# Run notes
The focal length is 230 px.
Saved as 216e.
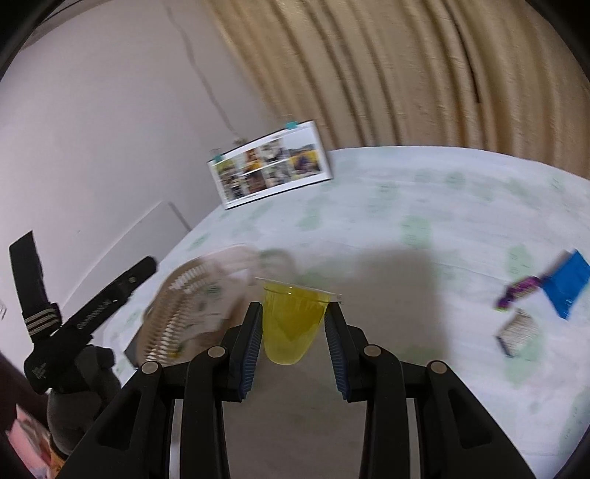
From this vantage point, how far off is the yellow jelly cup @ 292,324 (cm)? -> 11.0 cm
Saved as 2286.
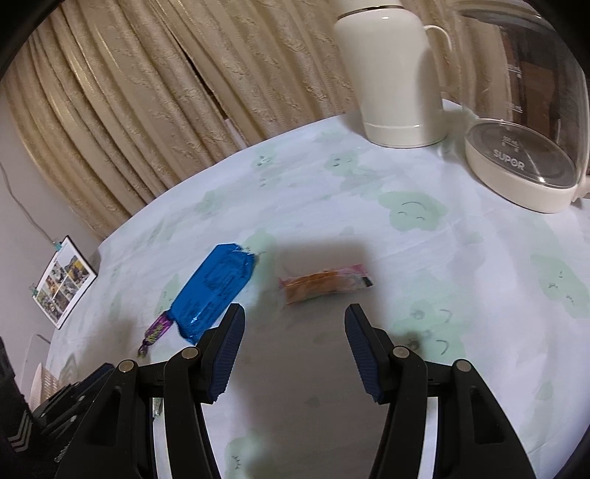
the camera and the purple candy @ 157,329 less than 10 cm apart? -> no
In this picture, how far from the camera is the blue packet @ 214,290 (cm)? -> 17.8 cm
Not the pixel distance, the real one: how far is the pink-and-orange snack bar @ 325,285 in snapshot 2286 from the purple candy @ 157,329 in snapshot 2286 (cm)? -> 17.6 cm
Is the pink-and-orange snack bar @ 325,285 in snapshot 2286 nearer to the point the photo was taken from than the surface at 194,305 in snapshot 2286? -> yes
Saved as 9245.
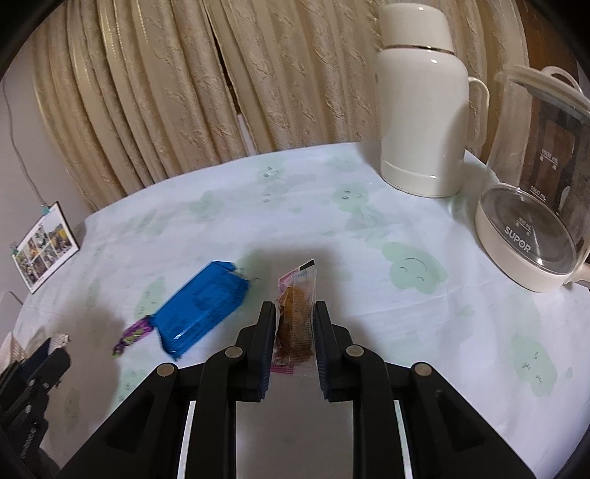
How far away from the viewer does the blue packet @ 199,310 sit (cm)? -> 16.8 cm
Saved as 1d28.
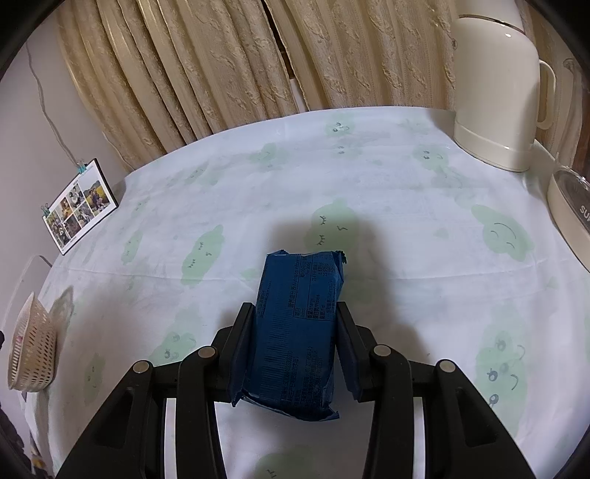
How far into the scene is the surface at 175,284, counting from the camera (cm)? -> 18.9 cm
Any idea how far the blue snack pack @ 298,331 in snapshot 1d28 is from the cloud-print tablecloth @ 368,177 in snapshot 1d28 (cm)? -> 17.3 cm
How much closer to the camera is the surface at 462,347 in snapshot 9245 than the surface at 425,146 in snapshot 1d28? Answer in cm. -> 10.6 cm
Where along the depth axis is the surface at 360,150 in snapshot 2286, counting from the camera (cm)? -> 26.9 cm
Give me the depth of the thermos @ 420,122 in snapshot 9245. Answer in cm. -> 18.5 cm
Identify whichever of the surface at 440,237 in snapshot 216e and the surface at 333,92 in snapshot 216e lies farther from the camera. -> the surface at 333,92 in snapshot 216e
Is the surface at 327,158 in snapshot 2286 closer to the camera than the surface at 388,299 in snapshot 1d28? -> no
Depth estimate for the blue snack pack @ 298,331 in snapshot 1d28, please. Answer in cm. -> 9.8 cm
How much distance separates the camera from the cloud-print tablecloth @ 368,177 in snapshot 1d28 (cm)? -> 20.9 cm
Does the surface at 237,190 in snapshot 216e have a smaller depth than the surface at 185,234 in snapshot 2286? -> no
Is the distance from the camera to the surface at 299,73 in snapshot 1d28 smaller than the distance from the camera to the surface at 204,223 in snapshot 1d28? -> no
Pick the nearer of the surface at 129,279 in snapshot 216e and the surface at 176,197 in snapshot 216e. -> the surface at 129,279 in snapshot 216e
